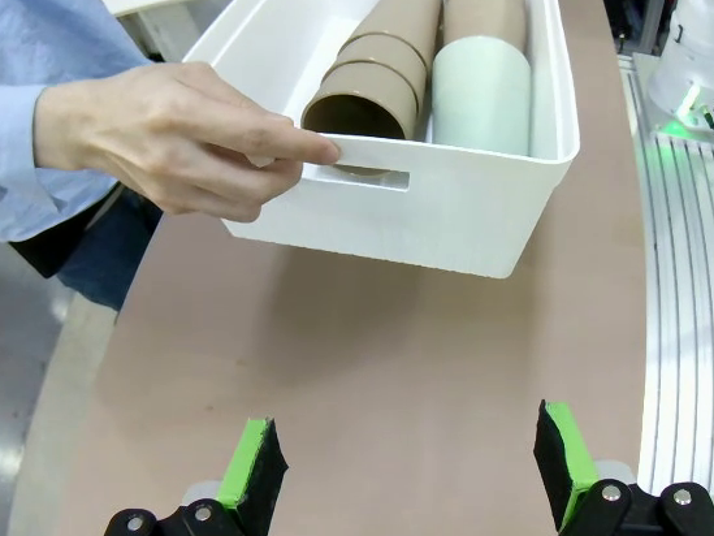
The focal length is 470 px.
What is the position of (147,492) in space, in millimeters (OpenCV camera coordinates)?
(-225, 239, 432)

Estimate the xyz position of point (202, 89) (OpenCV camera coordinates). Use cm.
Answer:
(-8.0, -9.3, 22.4)

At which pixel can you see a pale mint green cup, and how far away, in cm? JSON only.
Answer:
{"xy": [480, 95], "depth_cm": 31.6}

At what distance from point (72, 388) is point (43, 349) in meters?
0.276

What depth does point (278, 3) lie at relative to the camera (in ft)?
1.259

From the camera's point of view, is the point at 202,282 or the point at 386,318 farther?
the point at 202,282

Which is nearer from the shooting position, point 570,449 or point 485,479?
point 570,449

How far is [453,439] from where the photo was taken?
41.2 centimetres

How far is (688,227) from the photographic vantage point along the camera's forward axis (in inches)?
24.00

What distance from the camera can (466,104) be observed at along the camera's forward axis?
31.7cm

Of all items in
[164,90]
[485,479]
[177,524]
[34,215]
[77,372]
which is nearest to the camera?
[177,524]

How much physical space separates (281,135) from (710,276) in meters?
0.664

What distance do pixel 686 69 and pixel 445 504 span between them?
0.785 metres

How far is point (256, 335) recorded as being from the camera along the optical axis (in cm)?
49.9

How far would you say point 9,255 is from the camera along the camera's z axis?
1.982 m

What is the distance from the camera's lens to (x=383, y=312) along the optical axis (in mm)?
485

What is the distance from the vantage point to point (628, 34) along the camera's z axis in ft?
5.942

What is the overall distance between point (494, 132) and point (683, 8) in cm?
62.2

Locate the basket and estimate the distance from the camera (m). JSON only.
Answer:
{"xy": [463, 202], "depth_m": 0.277}
